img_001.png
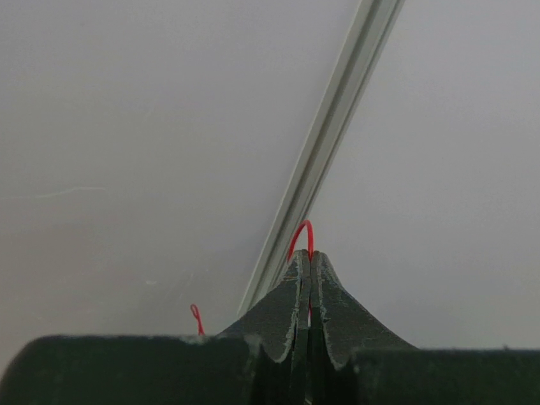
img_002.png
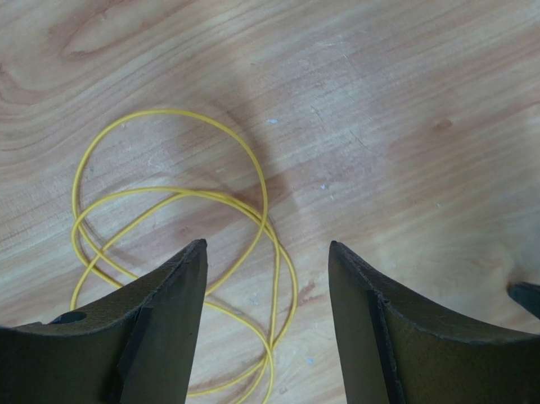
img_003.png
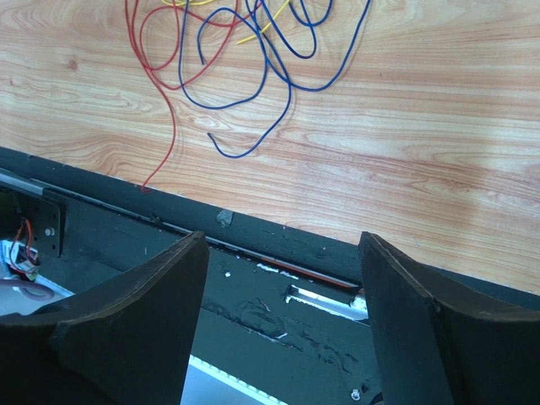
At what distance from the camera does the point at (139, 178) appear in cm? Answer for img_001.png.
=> 31.1
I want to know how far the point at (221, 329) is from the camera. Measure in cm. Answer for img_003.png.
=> 34.4
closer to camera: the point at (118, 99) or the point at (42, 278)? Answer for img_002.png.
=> point at (118, 99)
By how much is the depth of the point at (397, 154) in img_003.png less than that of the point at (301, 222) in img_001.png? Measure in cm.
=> 29.4
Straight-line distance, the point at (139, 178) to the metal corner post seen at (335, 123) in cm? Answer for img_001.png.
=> 24.1
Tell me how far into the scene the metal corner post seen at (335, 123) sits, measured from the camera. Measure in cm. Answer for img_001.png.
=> 46.7
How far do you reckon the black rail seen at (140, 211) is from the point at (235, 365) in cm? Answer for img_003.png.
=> 19.8
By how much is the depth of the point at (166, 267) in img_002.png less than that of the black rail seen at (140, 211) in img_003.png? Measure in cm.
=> 30.4
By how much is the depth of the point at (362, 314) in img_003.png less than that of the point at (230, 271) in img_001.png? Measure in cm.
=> 25.7
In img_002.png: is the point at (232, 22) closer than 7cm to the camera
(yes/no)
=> no
